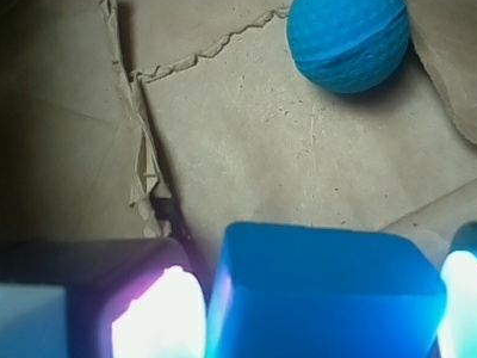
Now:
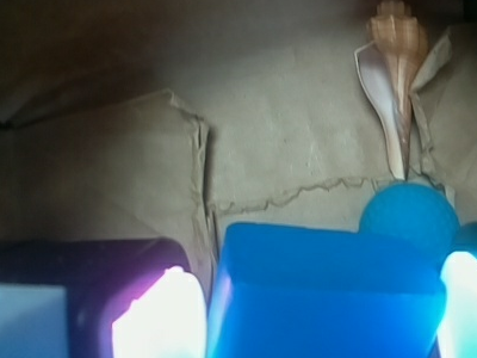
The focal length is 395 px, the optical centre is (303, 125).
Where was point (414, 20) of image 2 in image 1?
out of view
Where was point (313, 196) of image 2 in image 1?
[245, 37]
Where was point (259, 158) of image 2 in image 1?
[181, 16]
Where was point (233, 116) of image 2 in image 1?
out of view
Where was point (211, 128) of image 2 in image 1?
[125, 0]
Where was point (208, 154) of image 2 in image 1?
[125, 25]
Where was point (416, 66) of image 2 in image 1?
out of view
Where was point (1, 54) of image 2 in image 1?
out of view
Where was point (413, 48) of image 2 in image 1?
out of view
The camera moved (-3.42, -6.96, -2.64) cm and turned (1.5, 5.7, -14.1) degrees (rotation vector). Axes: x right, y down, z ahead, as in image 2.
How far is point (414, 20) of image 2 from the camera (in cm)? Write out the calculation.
Match in image 1: out of view, so can't triangulate
Depth by eye ≈ 17.3 cm
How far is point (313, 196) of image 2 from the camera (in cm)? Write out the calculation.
Match in image 1: (245, 37)
Lens distortion: small
Corrected for the turn = (245, 37) rotated by (-1.5, -5.7, 14.1) degrees = (227, 30)
Parallax in y = 30 − 196 = -166 px
Pixels from centre = 30 − 125 = -95 px
Depth = (focal length × move down − pixels from centre × move ahead) ÷ parallax = (395 × (-6.96) − (-95) × (-2.64)) ÷ (-166) = (-2749.2 − 250.8) ÷ (-166) = -3000 ÷ (-166) = 18.1 cm
